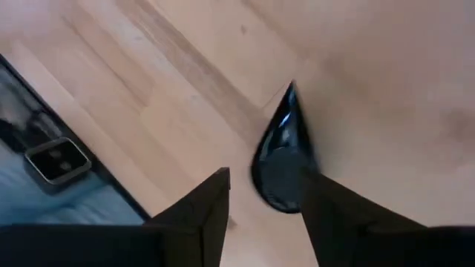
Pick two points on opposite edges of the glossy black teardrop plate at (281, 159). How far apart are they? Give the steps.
Physical size ≈ 3.7 cm
Edge pixels: (262, 137), (314, 157)
Size in pixels = √((314 - 262)² + (157 - 137)²) = 56 px
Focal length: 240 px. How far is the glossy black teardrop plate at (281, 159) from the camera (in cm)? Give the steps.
Depth = focal length · physical size / size in pixels = 240 · 3.7 / 56 = 15.9 cm
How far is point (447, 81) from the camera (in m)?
0.118
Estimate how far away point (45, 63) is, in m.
0.269
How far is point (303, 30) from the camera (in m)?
0.141
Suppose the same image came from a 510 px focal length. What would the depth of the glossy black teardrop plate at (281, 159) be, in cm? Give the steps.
Depth = focal length · physical size / size in pixels = 510 · 3.7 / 56 = 33.7 cm
